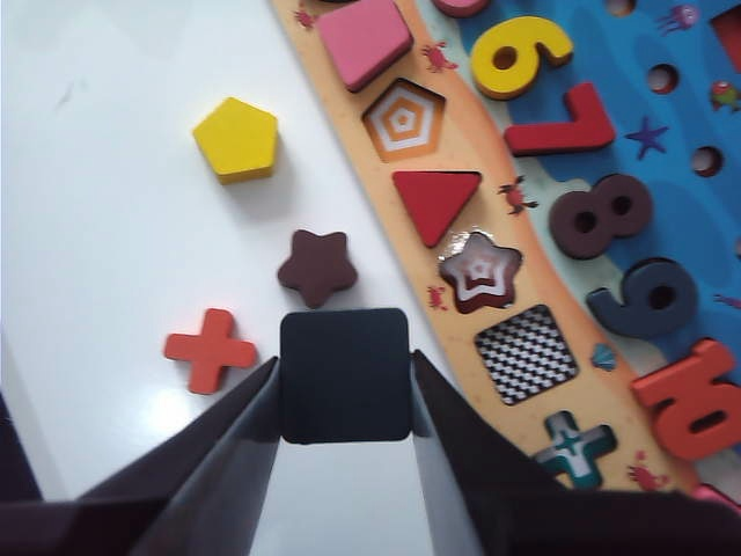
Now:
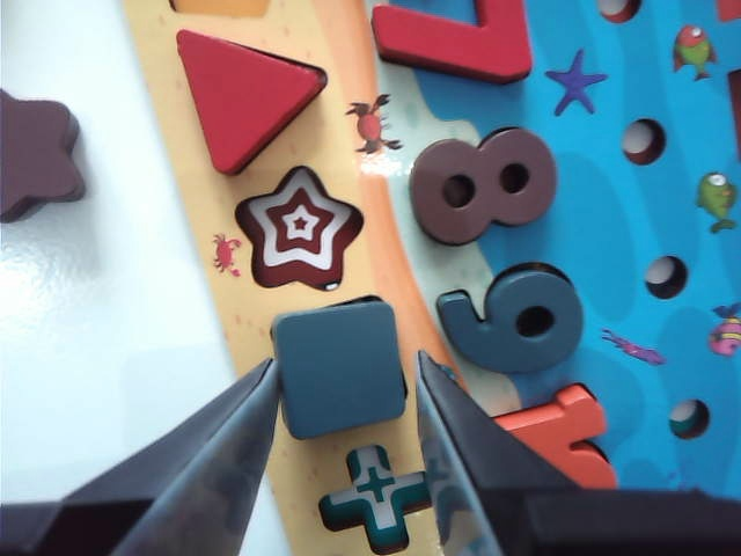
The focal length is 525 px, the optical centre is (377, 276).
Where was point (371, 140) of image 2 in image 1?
[516, 205]
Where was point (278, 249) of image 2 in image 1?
[468, 288]
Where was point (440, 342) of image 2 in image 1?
[594, 326]
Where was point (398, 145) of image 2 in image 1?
[536, 204]
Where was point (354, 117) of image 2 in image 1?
[503, 194]
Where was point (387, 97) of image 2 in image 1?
[522, 177]
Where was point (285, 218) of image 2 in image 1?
[468, 267]
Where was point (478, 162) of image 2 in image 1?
[593, 201]
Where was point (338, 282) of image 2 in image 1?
[512, 301]
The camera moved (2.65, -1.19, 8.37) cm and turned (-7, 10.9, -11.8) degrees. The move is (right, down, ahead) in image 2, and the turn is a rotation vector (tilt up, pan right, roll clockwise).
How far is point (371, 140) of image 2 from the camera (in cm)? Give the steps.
In image 1: (516, 205)
Lens distortion: small
Without the rotation = (516, 205) rotated by (7, -10.9, 11.8) degrees = (433, 162)
Disparity in x = 433 - 371 = 62 px
Pixels from centre = 433 - 377 = 56 px
Depth = (focal length · move right - pixels from centre · move ahead) / disparity = (525 · 2.65 - 56 · 8.37) / 62 = (1391.25 - 468.72) / 62 = 922.53 / 62 = 14.9 cm
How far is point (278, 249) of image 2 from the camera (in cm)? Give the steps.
In image 1: (468, 288)
Lens distortion: small
Without the rotation = (468, 288) rotated by (7, -10.9, 11.8) degrees = (370, 232)
Disparity in x = 370 - 278 = 92 px
Pixels from centre = 370 - 377 = -7 px
Depth = (focal length · move right - pixels from centre · move ahead) / disparity = (525 · 2.65 - (-7) · 8.37) / 92 = (1391.25 - (-58.59)) / 92 = 1449.84 / 92 = 15.8 cm
